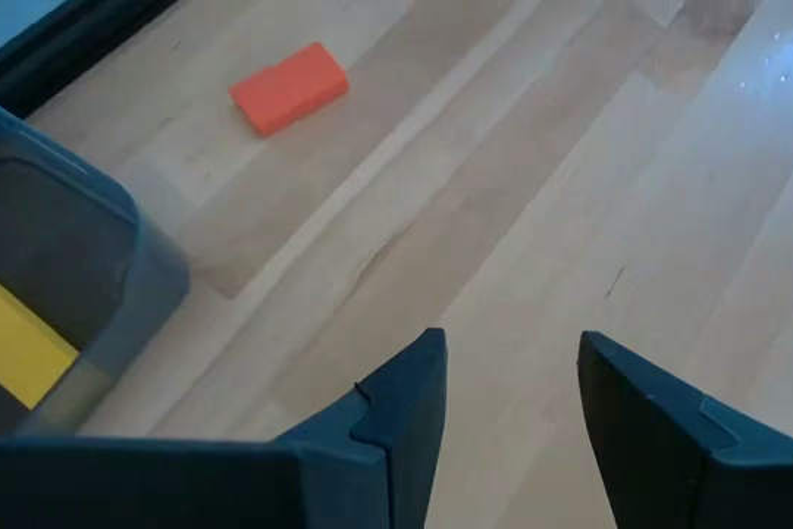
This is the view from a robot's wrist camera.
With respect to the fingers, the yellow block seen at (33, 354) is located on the left.
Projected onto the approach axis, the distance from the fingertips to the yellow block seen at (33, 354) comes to 92 mm.
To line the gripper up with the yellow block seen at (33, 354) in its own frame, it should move 209 mm left and 55 mm down.
